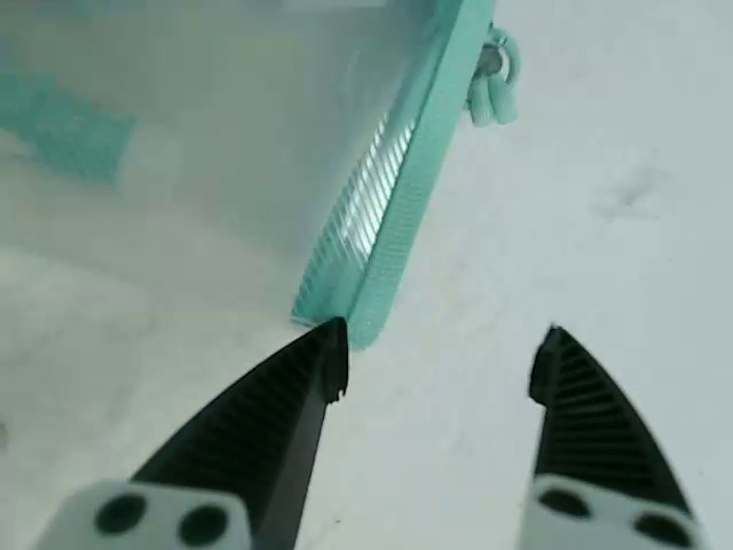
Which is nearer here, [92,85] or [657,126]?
[92,85]

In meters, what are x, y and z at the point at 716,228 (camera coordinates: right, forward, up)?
(0.143, 0.219, 0.020)

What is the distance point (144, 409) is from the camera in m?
0.163

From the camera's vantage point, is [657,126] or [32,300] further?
[657,126]

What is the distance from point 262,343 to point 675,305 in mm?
170

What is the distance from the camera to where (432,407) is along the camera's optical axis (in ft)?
0.626

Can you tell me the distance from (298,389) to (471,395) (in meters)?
0.102

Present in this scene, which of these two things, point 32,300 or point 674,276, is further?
point 674,276

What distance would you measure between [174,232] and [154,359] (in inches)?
1.60

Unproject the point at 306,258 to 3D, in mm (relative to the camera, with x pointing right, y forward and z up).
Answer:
(-24, 172, 6)

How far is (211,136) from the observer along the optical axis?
0.157 metres

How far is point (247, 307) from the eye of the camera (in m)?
0.169

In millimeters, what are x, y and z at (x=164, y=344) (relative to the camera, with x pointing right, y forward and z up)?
(-67, 163, -22)

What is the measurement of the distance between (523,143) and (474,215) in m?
0.032

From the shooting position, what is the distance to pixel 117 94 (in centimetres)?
14.7

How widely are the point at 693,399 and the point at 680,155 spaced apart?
0.107 m

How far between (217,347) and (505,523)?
0.448ft

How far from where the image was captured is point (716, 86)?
208mm

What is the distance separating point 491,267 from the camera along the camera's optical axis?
19.0cm

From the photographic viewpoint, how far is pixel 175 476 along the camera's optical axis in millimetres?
87

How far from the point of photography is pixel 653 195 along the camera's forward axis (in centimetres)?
20.7
